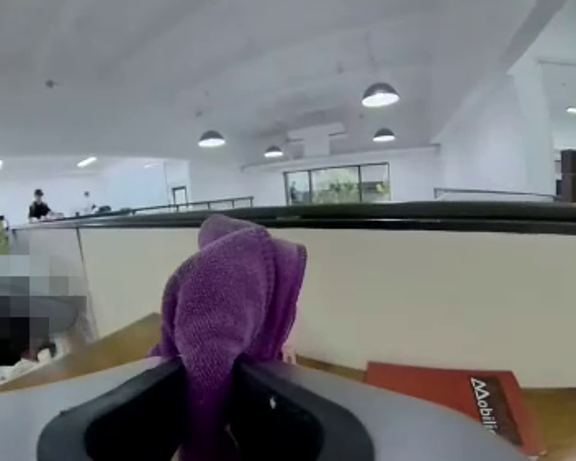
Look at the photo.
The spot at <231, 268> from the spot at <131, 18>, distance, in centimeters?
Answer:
381.0 cm
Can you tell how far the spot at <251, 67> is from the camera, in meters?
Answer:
3.812 m
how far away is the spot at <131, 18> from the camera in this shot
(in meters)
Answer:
2.109 m
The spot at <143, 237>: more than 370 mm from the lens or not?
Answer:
yes
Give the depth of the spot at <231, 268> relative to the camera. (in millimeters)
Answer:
102 mm
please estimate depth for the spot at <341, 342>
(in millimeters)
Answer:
436 mm
